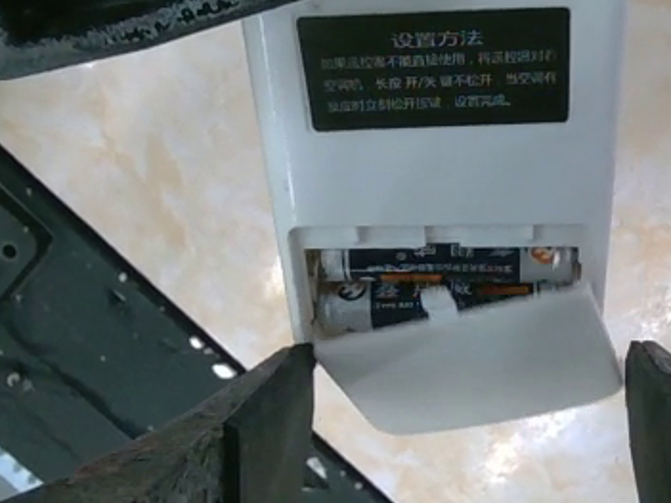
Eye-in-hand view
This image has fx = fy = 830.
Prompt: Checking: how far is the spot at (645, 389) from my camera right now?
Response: Close to 0.12m.

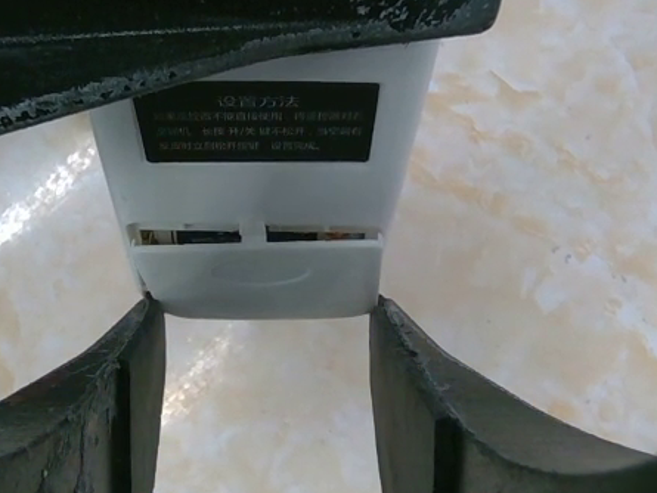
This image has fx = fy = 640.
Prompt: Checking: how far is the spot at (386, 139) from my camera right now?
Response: Close to 0.10m.

